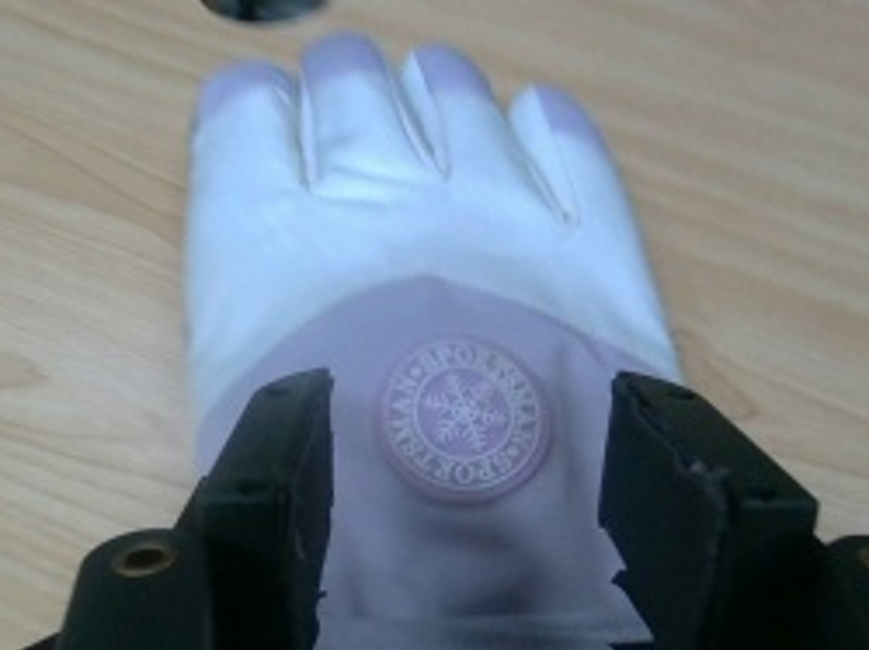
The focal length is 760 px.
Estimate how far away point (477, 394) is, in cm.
13.2
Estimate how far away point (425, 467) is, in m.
0.128
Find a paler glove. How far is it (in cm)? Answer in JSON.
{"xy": [425, 331], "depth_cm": 13.7}
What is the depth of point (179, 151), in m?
0.222
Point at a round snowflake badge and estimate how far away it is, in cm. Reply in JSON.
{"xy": [464, 415], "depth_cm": 13.0}
